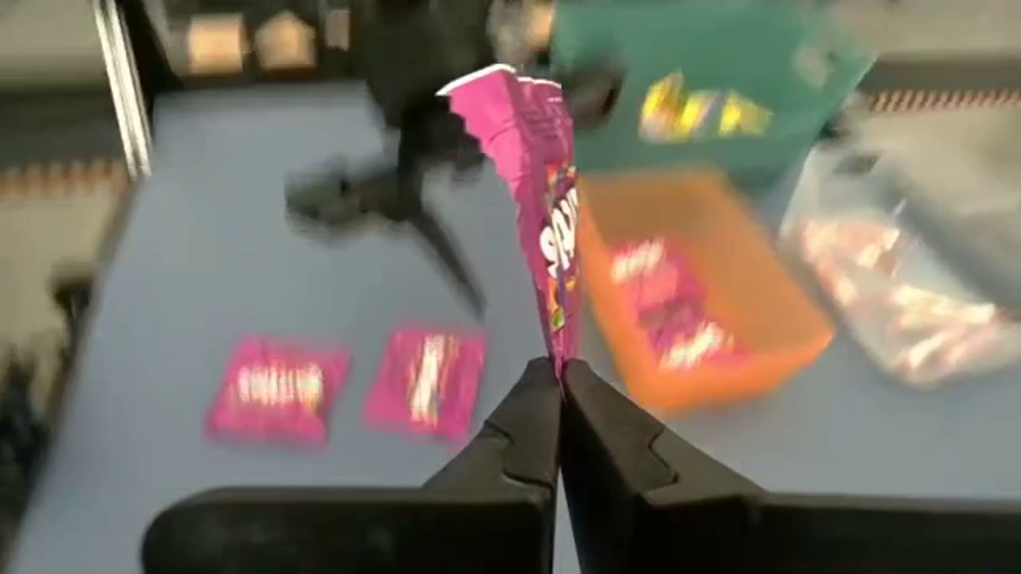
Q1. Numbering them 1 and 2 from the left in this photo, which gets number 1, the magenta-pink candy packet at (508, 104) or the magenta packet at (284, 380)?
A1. The magenta packet

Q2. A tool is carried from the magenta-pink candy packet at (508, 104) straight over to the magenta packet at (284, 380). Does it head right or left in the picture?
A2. Left

